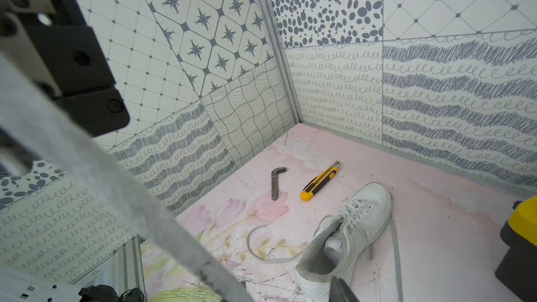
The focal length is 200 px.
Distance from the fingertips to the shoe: 263 millimetres.
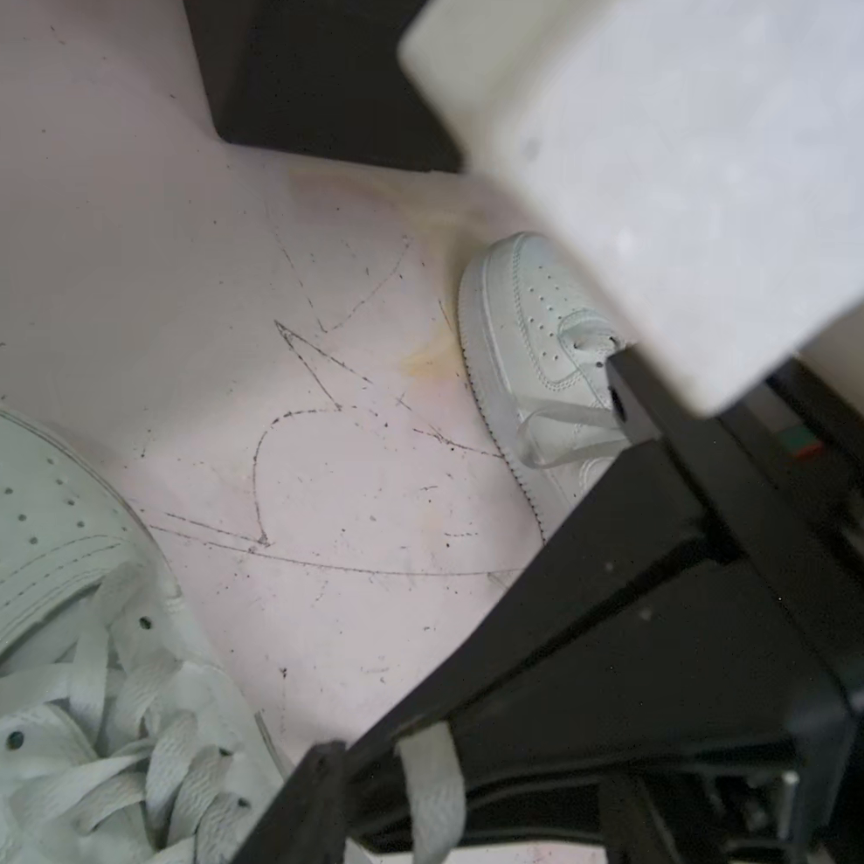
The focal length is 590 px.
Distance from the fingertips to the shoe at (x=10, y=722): 121 millimetres.
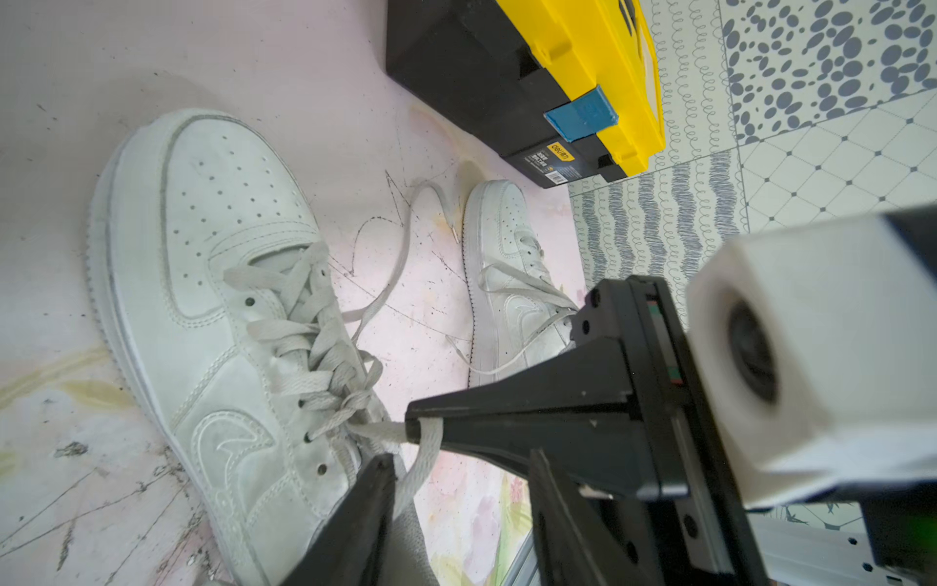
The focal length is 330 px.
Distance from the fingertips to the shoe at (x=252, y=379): 110 millimetres.
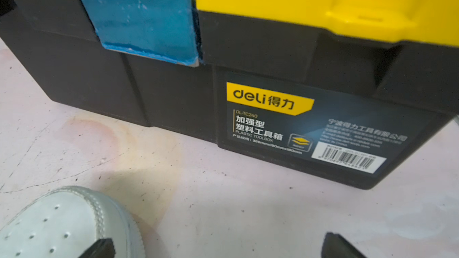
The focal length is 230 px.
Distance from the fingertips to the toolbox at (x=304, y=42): 91 millimetres.
